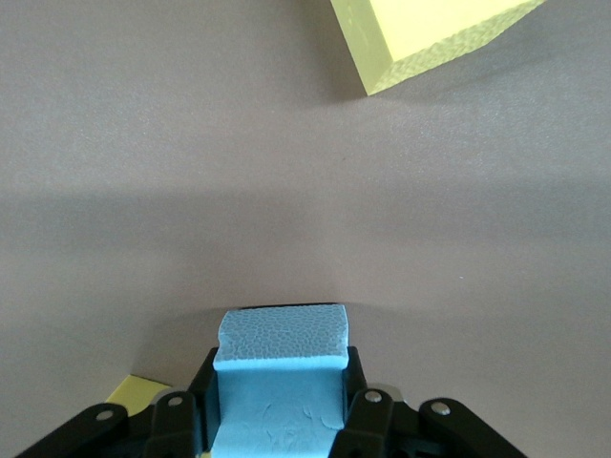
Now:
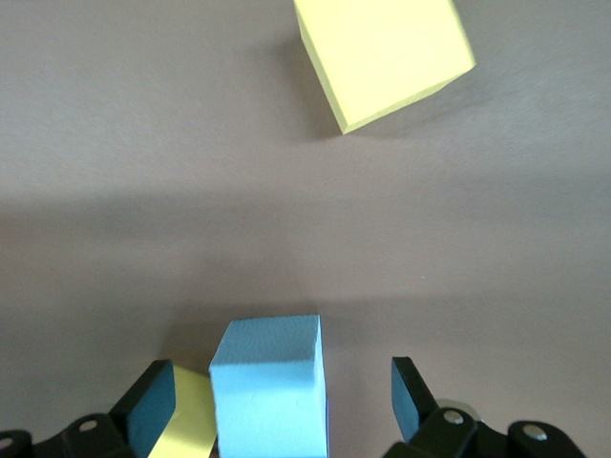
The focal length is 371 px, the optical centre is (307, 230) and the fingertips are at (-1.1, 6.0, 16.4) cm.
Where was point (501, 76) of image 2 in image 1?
[567, 27]
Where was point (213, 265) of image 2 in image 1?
[200, 260]
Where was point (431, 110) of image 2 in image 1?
[477, 68]
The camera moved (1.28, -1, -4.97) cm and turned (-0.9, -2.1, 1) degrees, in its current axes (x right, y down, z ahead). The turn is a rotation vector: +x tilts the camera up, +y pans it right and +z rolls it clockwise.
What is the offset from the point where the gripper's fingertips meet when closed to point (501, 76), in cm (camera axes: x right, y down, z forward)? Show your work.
In image 1: (567, 27)
Lens distortion: small
Without the rotation = (567, 27) rotated by (0.9, 2.1, -1) degrees = (587, 9)
Shift in x = 587 - 501 = 86 px
Pixels from centre = 587 - 307 = 280 px
Depth = (focal length · move right - pixels from centre · move ahead) / shift = (371 · 1.28 - 280 · (-4.97)) / 86 = (474.88 - (-1391.6)) / 86 = 1866.48 / 86 = 21.7 cm
Right of the camera ≈ 11.5 cm
Down from the camera ≈ -9.1 cm
From the fingertips = (right, down, depth) - fingertips = (11.5, -9.1, 21.7) - (-1.1, 6.0, 16.4) = (12.6, -15.1, 5.3) cm
Would the fingertips close on that exact spot? no
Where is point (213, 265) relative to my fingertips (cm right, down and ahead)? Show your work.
In image 1: (200, 260)
Lens distortion: small
Without the rotation = (200, 260) rotated by (0.9, 2.1, -1) degrees = (215, 256)
Shift in y = 256 - 265 = -9 px, too small to triangulate
Depth by eye ≈ 24.6 cm
Right of the camera = (x - centre x) · depth / focal length = (213 - 307) · 24.6 / 371 = -6.2 cm
Down from the camera = (y - centre y) · depth / focal length = (265 - 230) · 24.6 / 371 = 2.3 cm
From the fingertips = (right, down, depth) - fingertips = (-6.2, 2.3, 24.6) - (-1.1, 6.0, 16.4) = (-5.1, -3.7, 8.2) cm
Would the fingertips close on that exact spot? no
